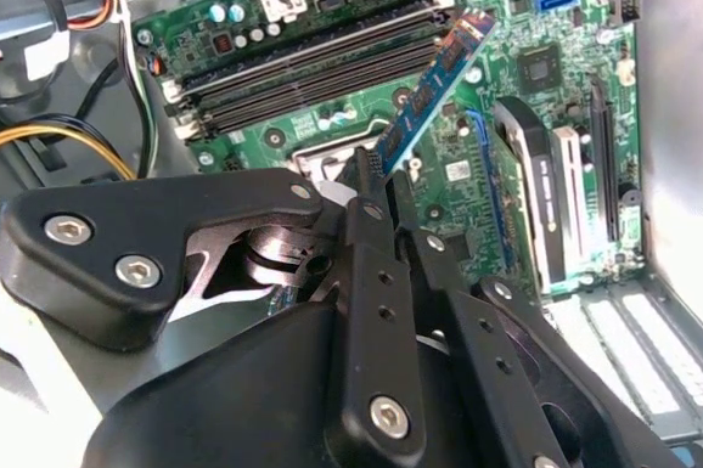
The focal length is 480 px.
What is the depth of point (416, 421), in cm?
6.7
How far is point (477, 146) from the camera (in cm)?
27.4
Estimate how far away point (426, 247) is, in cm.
12.6
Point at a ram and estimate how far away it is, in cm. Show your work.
Position in the image: (429, 95)
Edge pixels: (381, 160), (484, 12)
Size in the image = √((484 − 381)² + (160 − 12)²) = 180 px
Real size ≈ 5.7 cm
Depth = focal length × real size / size in the image = 480 × 5.7 / 180 = 15.2 cm
